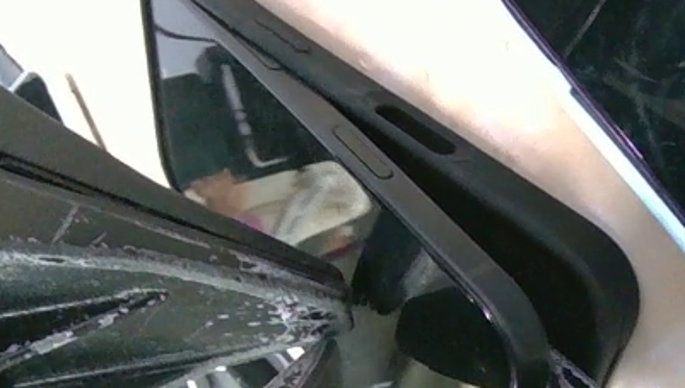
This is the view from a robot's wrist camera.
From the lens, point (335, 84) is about 15.1cm away.
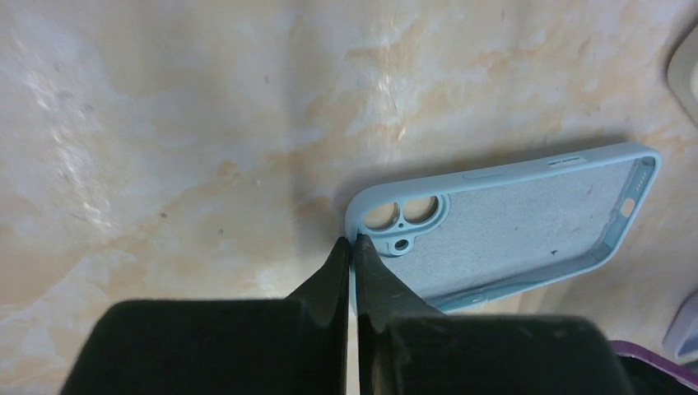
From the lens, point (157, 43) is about 10.0cm away.
